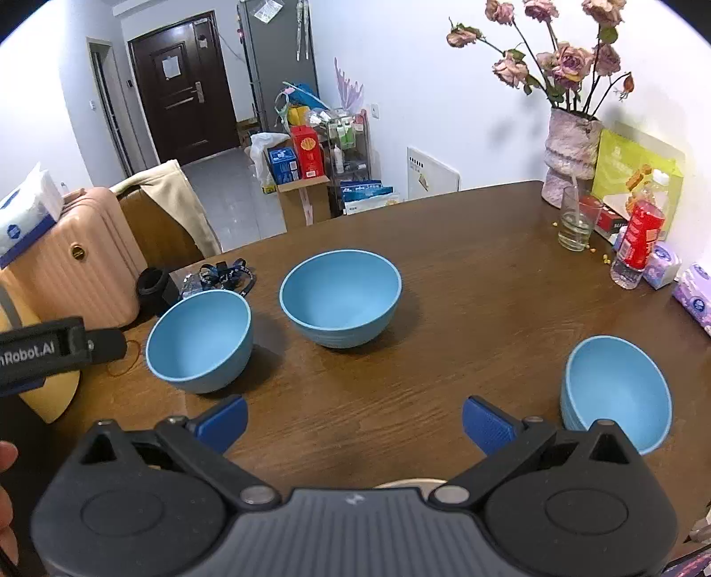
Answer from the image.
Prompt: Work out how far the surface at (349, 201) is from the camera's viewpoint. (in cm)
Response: Looks like 181.0 cm.

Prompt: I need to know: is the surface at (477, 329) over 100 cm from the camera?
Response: no

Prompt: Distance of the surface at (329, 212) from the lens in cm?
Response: Estimated at 206.7 cm.

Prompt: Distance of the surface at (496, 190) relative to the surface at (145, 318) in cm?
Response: I'd say 84.3 cm.

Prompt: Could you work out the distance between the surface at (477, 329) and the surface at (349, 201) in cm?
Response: Somewhere around 155.2 cm.

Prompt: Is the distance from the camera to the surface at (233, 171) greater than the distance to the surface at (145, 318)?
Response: yes

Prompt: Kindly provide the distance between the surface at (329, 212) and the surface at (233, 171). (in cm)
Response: It's about 201.5 cm.

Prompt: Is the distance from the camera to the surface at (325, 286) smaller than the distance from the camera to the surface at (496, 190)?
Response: yes

